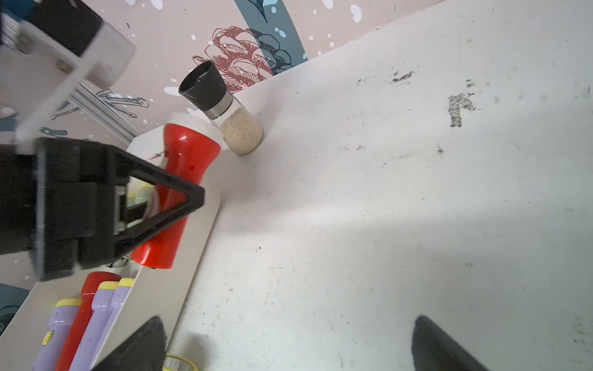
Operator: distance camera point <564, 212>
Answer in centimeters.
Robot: 18.3 cm
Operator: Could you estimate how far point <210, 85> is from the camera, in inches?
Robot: 13.0 in
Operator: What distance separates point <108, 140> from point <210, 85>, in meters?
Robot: 0.627 m
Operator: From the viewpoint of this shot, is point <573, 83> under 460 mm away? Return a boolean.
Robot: true
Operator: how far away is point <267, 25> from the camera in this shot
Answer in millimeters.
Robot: 491 mm
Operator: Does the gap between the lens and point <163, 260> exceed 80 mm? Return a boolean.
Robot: true
